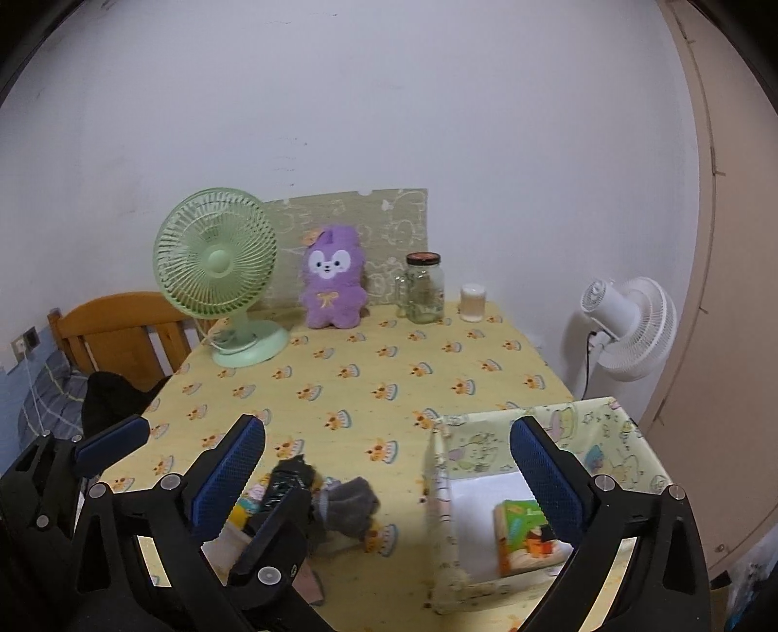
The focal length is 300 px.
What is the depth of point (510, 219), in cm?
64.9
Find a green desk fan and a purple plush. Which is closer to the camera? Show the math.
Green desk fan: pixel (214, 249), depth ≈ 38.1 cm
Purple plush: pixel (333, 297), depth ≈ 60.5 cm
Compare the depths: 38.1 < 60.5
Answer: green desk fan
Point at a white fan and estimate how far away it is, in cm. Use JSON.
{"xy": [636, 317], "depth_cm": 55.6}
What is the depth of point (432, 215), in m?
0.644
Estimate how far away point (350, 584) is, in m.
0.191
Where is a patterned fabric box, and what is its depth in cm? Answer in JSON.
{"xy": [468, 448], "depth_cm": 25.5}
